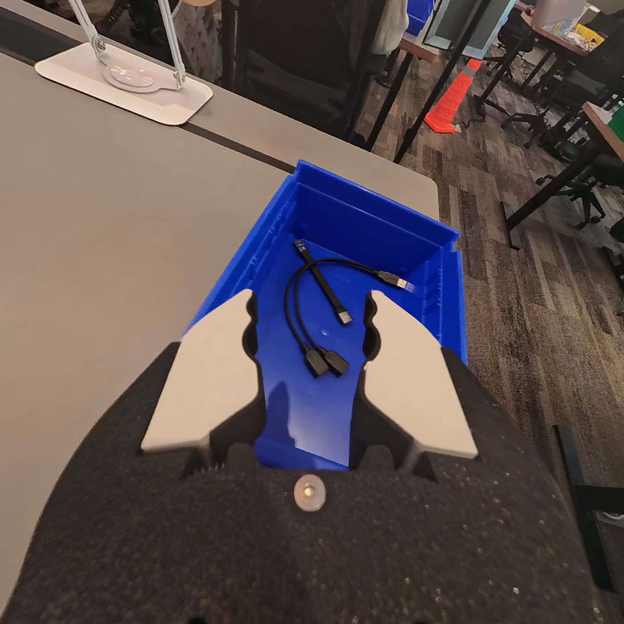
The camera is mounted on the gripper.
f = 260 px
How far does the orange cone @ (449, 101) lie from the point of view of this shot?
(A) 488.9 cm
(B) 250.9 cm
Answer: (B) 250.9 cm
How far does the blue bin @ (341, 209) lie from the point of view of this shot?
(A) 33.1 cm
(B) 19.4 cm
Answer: (A) 33.1 cm
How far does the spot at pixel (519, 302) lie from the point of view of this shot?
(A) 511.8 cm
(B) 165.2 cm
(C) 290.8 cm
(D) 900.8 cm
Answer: (B) 165.2 cm
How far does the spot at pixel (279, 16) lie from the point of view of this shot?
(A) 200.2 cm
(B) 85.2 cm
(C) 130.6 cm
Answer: (B) 85.2 cm
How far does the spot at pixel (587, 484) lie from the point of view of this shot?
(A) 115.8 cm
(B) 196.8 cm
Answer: (A) 115.8 cm
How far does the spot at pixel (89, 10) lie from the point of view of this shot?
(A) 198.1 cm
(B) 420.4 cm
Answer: (A) 198.1 cm
